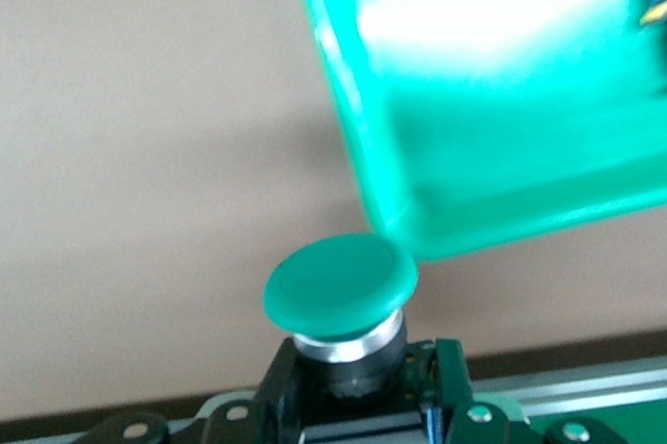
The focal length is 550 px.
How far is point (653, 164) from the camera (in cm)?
28.3
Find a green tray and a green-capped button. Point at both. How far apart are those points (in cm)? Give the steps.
Green tray: at (512, 109), depth ~ 28.7 cm
Green-capped button: at (340, 285), depth ~ 13.6 cm
Gap across the image ~ 9.4 cm
Depth gap = 28.7 - 13.6 = 15.1 cm
Distance = sqrt(gap across the image**2 + depth gap**2) = sqrt(9.4**2 + 15.1**2) = 17.8 cm
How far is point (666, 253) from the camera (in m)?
0.298
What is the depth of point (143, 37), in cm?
29.2
